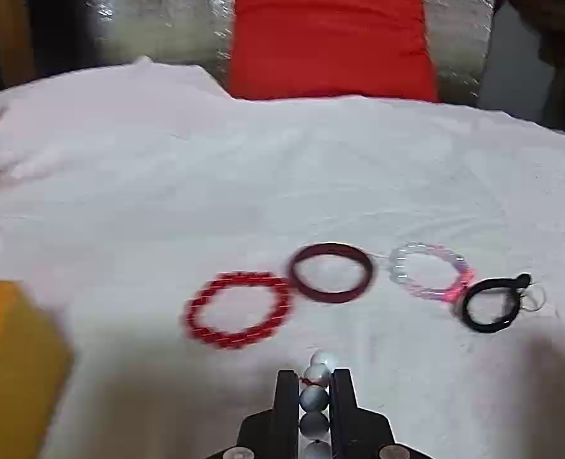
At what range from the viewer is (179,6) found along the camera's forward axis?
31.83 inches

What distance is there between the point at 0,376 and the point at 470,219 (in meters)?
0.34

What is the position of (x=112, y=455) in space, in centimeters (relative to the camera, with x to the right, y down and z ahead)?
(-8.8, 10.9, 15.8)

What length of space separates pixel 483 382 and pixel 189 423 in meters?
0.16

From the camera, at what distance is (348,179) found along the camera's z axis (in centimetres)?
35.8

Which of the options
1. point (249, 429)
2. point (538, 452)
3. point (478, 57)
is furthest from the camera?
point (478, 57)

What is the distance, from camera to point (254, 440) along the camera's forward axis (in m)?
0.08

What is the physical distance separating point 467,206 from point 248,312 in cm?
21.8

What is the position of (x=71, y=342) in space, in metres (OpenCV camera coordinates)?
(-0.137, 0.068, 0.217)

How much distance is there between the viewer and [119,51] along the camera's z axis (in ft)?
2.86

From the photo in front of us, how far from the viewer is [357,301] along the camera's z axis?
0.23 meters

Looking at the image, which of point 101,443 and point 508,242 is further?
point 508,242

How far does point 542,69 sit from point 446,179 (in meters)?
0.82

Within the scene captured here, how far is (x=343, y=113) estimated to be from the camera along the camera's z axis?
0.51 m

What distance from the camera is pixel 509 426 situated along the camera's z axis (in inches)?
6.19

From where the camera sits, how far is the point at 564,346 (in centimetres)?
19.4

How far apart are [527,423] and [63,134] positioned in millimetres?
593

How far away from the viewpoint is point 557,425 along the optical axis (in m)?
0.15

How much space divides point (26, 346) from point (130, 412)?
0.07 metres

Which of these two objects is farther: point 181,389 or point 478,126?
point 478,126

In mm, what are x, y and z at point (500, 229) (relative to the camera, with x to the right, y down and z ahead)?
(183, -5, 293)

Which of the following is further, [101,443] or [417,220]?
[417,220]

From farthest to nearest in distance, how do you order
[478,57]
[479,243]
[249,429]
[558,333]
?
[478,57], [479,243], [558,333], [249,429]
